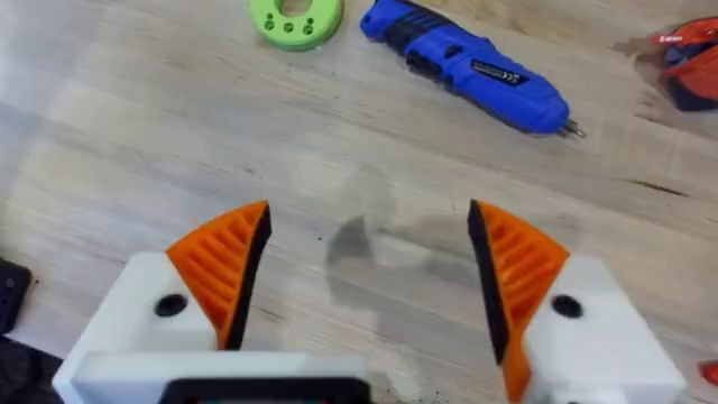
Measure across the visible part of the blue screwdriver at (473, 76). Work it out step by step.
Real size ≈ 5.0 cm
Endpoints: (463, 96), (492, 44)
Apparent size = √((492 − 463)² + (96 − 44)²) = 60 px
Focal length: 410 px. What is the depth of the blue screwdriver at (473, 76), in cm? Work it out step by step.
Depth = focal length × real size / apparent size = 410 × 5.0 / 60 = 34.2 cm
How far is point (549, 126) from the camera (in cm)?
35.5
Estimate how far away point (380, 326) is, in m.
0.395
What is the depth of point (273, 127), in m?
0.410
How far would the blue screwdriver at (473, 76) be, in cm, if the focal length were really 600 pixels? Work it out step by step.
Depth = focal length × real size / apparent size = 600 × 5.0 / 60 = 50.0 cm
